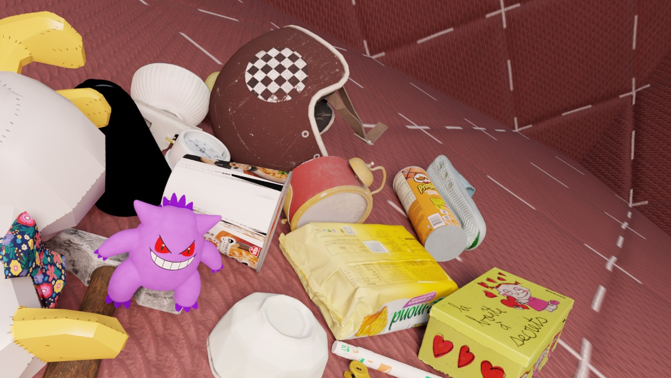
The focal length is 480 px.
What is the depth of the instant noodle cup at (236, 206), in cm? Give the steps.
Edge pixels: (166, 185), (277, 223)
Actual size across the view: about 13.7 cm
Size in pixels = sqrt((277 - 166)^2 + (223 - 185)^2) = 117 px
Distance from the camera = focal length * actual size / size in pixels = 480 * 13.7 / 117 = 56.2 cm
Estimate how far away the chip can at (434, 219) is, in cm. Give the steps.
Edge pixels: (402, 168), (454, 258)
Actual size across the view: about 19.4 cm
Size in pixels = sqrt((454 - 402)^2 + (258 - 168)^2) = 104 px
Distance from the camera = focal length * actual size / size in pixels = 480 * 19.4 / 104 = 89.5 cm
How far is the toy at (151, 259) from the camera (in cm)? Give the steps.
Edge pixels: (95, 252), (219, 252)
Actual size across the view: about 10.4 cm
Size in pixels = 219 - 95 = 124 px
Distance from the camera = focal length * actual size / size in pixels = 480 * 10.4 / 124 = 40.3 cm
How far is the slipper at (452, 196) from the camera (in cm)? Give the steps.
Edge pixels: (437, 156), (481, 243)
Actual size across the view: about 19.9 cm
Size in pixels = sqrt((481 - 437)^2 + (243 - 156)^2) = 97 px
Distance from the camera = focal length * actual size / size in pixels = 480 * 19.9 / 97 = 98.5 cm
